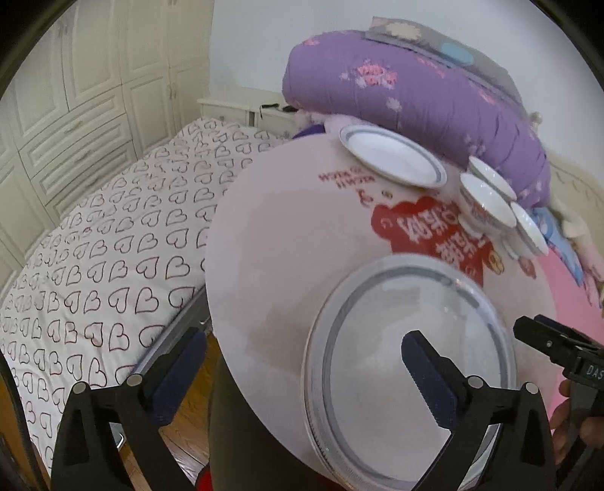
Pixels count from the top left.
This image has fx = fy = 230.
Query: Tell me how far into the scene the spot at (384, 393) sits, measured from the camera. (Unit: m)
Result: Relative to the camera, the spot at (384, 393) sits at a depth of 0.146m.
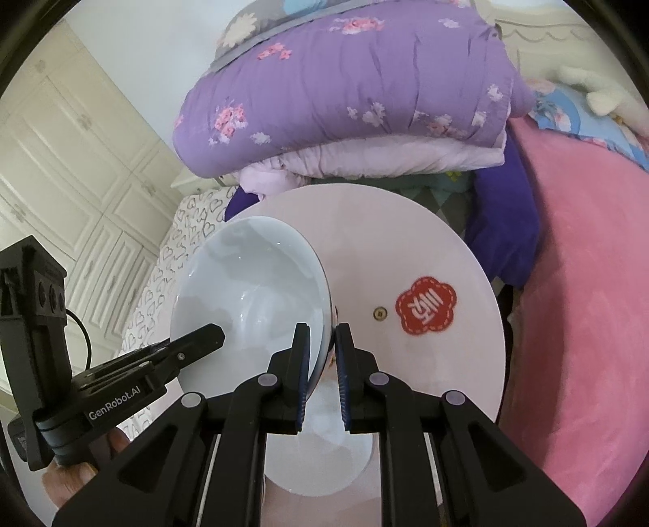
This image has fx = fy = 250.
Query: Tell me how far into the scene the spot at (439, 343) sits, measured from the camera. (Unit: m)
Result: Relative to the camera, the spot at (439, 343) sits at a depth of 0.229m.
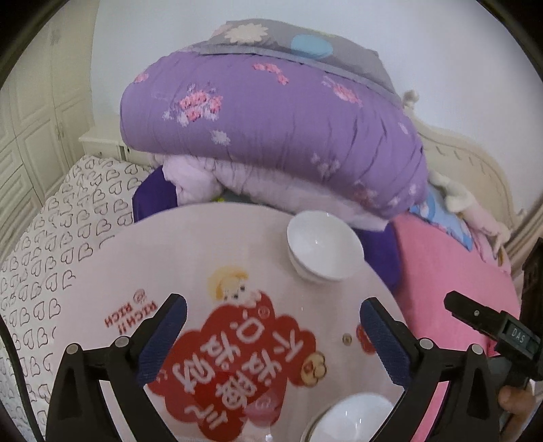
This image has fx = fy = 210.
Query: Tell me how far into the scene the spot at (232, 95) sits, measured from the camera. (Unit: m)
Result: Relative to the camera, the spot at (232, 95) sits at a depth of 0.430m.
